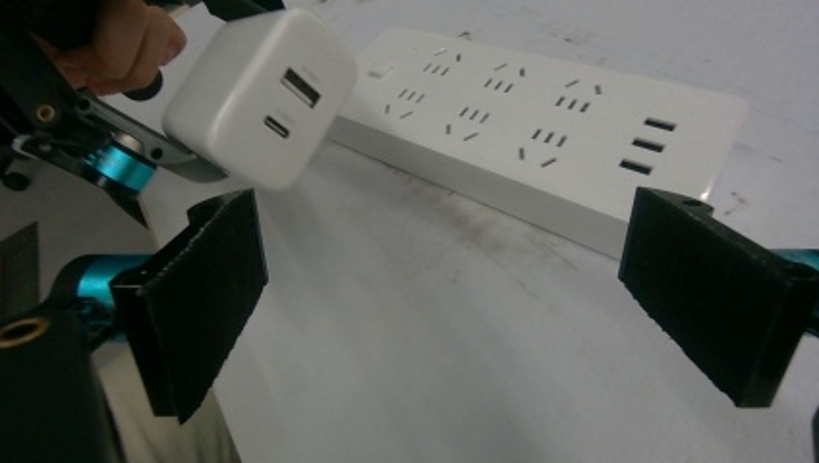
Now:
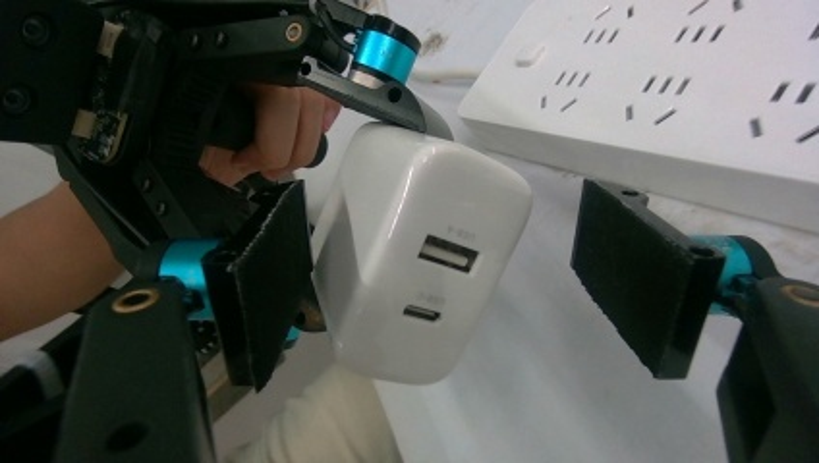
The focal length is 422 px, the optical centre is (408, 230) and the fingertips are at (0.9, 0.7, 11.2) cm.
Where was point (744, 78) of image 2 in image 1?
[520, 120]
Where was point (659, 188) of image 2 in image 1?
[461, 189]
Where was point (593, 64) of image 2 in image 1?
[428, 88]
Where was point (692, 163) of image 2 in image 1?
[483, 170]
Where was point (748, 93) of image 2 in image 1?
[520, 131]
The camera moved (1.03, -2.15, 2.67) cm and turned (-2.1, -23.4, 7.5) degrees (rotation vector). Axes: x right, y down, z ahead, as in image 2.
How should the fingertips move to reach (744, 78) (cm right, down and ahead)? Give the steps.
Match in image 1: (520, 120)
Lens distortion: small, but the parallax is too slight for a reliable depth
Depth ≈ 14.3 cm
Right of the camera ≈ 11.5 cm
Down from the camera ≈ -5.3 cm
Offset = (right, down, depth) - fingertips = (11.5, -5.3, 14.3) - (0.9, 0.7, 11.2) = (10.6, -6.0, 3.1) cm
Would the fingertips close on that exact spot? no
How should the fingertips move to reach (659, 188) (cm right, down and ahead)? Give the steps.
Match in image 1: (461, 189)
Lens distortion: small
Corrected for the turn = (461, 189) rotated by (2.1, 23.4, -7.5) degrees = (649, 146)
Shift in y = 146 - 188 = -42 px
Pixels from centre = 146 - 230 = -84 px
Depth = (focal length · move down - pixels from centre · move ahead) / shift = (422 · (-2.15) - (-84) · 2.67) / (-42) = (-907.3 - (-224.28)) / (-42) = -683.02 / (-42) = 16.3 cm
Right of the camera = (x - centre x) · depth / focal length = (659 - 408) · 16.3 / 422 = 9.7 cm
Down from the camera = (y - centre y) · depth / focal length = (188 - 230) · 16.3 / 422 = -1.6 cm
Offset = (right, down, depth) - fingertips = (9.7, -1.6, 16.3) - (0.9, 0.7, 11.2) = (8.8, -2.3, 5.1) cm
Would the fingertips close on that exact spot? no
